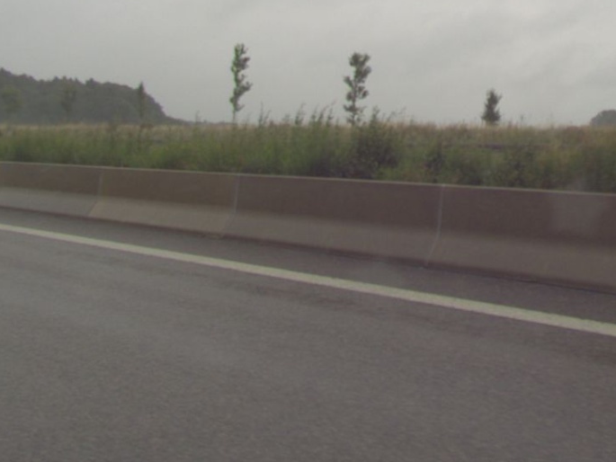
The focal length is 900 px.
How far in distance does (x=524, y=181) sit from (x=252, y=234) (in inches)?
139

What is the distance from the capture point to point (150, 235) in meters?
12.6

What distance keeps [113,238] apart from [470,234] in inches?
218

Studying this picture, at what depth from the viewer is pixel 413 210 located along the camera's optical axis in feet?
30.6

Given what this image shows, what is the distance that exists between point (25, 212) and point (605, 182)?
1071 centimetres

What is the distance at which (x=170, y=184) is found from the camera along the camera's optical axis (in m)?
12.8

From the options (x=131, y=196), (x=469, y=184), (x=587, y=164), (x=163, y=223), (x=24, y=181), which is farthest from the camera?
(x=24, y=181)

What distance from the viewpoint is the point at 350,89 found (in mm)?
46110

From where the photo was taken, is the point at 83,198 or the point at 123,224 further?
the point at 83,198

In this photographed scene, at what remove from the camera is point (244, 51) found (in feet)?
178

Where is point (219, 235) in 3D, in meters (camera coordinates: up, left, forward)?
(-0.04, 1.05, 11.55)

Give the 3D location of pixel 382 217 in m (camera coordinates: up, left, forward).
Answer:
(0.14, -0.81, 9.67)

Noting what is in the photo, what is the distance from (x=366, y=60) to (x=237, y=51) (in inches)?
418

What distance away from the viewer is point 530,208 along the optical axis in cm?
810

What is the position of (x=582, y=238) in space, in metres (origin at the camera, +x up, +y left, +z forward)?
(-0.08, -2.41, 7.70)

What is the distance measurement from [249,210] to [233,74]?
1730 inches

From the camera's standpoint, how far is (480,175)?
952 centimetres

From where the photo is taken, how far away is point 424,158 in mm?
10638

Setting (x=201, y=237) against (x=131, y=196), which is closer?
(x=201, y=237)

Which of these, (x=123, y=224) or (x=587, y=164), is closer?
(x=587, y=164)

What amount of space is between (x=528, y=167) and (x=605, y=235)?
6.09ft

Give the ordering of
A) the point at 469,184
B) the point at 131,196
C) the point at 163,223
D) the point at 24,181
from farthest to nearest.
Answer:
the point at 24,181 > the point at 131,196 > the point at 163,223 > the point at 469,184

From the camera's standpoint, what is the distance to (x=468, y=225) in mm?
8677
